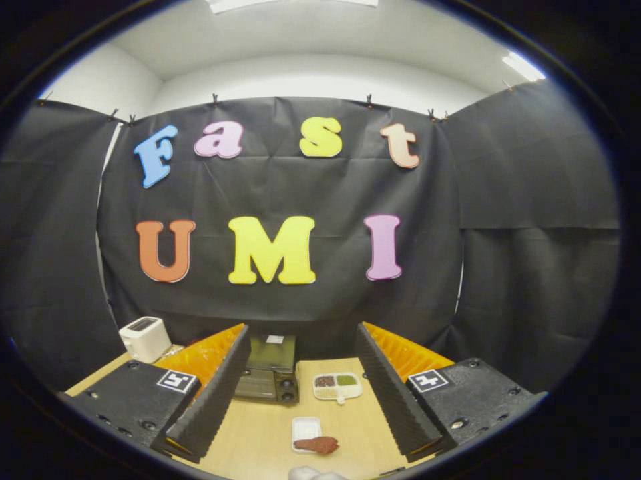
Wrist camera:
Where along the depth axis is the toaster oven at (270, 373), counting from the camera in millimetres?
Looks like 418 mm.
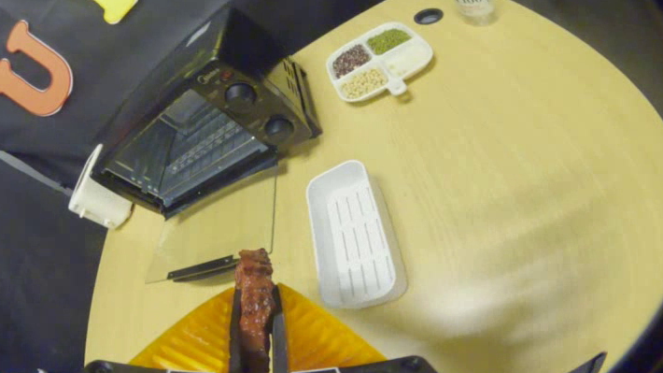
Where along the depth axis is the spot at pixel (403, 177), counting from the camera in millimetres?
Looks like 328 mm.
